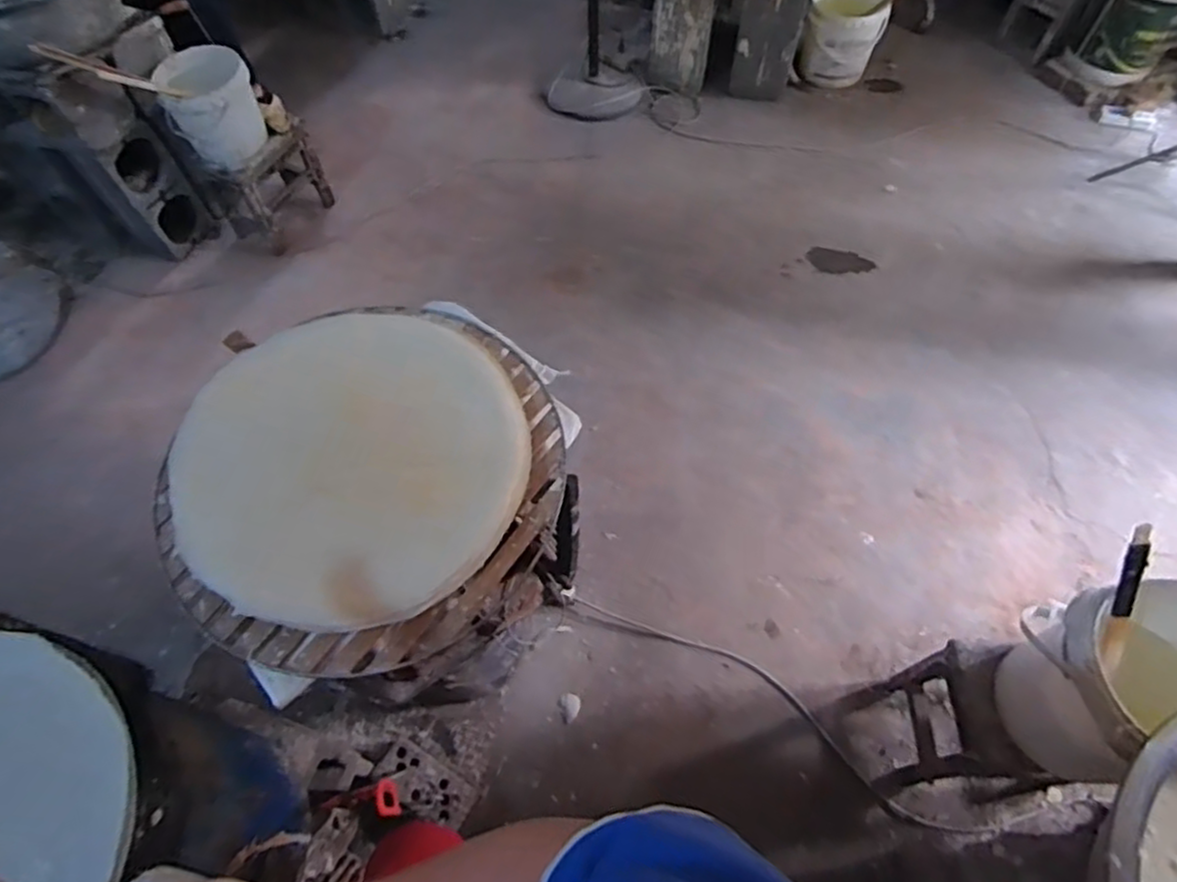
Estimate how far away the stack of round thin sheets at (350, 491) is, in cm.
75.9
